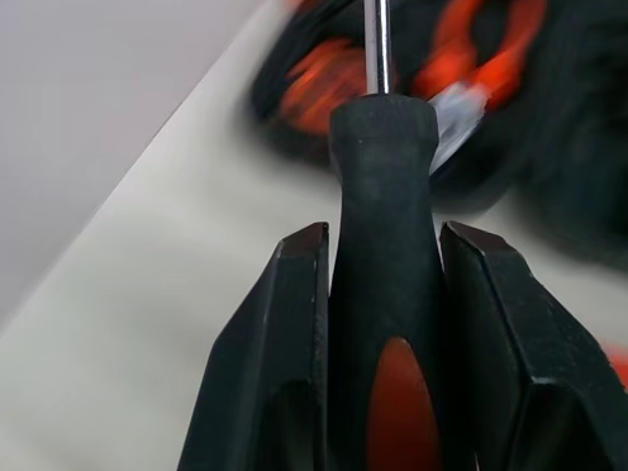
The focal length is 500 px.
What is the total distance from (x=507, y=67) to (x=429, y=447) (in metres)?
0.210

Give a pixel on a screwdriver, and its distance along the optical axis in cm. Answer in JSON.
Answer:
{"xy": [383, 290], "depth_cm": 7.9}

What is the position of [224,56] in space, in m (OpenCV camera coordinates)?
(-0.049, -0.099, 0.273)

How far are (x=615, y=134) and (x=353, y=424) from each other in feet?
0.659

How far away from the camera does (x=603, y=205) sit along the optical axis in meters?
0.196

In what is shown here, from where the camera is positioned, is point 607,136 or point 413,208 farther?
point 607,136

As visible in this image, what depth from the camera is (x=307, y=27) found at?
264mm

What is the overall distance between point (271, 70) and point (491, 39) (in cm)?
11.4

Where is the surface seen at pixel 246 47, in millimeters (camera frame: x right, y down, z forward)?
(-37, -104, 273)

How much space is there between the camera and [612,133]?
210 mm

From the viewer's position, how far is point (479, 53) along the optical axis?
240mm

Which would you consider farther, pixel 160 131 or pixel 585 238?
pixel 160 131

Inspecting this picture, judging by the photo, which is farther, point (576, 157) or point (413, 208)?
point (576, 157)

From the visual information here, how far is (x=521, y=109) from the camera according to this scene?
215mm

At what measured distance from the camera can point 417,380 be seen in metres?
0.072

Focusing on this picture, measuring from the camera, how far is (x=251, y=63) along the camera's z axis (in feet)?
0.875

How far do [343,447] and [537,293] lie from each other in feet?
0.112

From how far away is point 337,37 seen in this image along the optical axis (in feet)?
0.850
